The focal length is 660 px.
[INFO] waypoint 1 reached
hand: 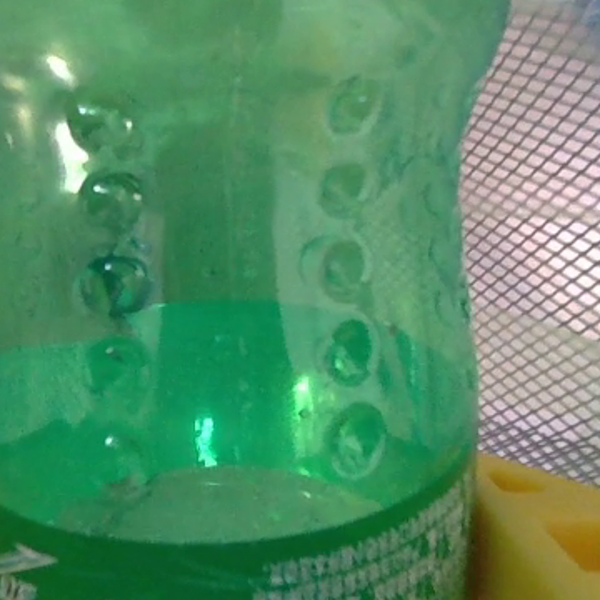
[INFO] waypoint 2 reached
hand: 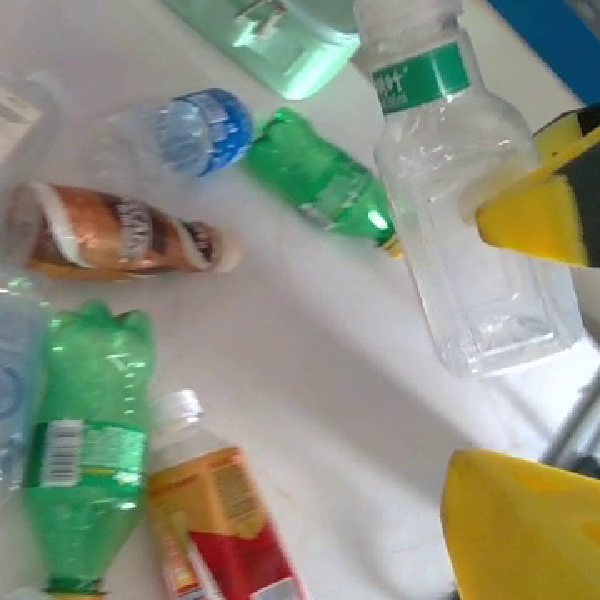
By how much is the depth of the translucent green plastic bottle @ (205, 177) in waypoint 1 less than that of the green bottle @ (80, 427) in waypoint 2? 252 mm
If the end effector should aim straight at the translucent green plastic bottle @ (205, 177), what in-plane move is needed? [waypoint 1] left 2 mm and up 49 mm
